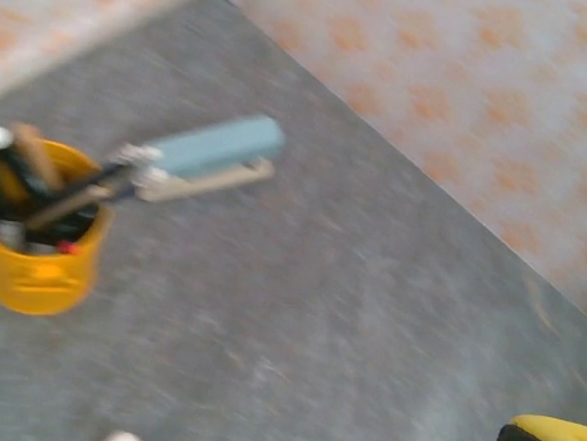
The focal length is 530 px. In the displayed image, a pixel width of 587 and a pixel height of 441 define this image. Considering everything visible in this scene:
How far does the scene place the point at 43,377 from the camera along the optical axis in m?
0.387

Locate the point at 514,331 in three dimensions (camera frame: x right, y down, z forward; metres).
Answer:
(0.248, 0.126, 0.617)

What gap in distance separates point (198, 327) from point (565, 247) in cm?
49.9

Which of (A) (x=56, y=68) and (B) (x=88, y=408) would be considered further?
(A) (x=56, y=68)

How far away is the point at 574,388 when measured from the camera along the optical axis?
61.2 cm

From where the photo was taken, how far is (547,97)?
2.030 ft

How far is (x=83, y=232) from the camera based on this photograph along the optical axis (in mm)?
350

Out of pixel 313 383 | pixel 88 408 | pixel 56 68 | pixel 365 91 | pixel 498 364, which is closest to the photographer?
pixel 88 408

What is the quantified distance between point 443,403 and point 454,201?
10.16 inches

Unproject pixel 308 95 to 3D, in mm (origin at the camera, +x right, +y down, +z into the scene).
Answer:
(17, -157, 672)

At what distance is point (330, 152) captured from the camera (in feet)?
2.093

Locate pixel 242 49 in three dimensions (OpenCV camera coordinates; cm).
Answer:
(-6.5, -21.4, 66.5)

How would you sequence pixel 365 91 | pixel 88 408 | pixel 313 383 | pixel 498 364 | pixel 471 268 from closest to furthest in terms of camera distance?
1. pixel 88 408
2. pixel 313 383
3. pixel 498 364
4. pixel 471 268
5. pixel 365 91

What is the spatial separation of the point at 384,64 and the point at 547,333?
38.4 centimetres

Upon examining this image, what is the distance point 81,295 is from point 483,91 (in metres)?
0.510

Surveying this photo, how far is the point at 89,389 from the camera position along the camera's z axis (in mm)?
398

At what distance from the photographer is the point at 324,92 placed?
687mm

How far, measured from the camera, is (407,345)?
1.794 ft

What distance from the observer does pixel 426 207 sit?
0.658 meters

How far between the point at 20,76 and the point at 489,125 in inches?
21.34

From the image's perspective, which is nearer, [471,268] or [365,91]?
[471,268]

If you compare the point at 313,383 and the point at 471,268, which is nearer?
the point at 313,383

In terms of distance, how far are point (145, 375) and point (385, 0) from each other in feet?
1.682
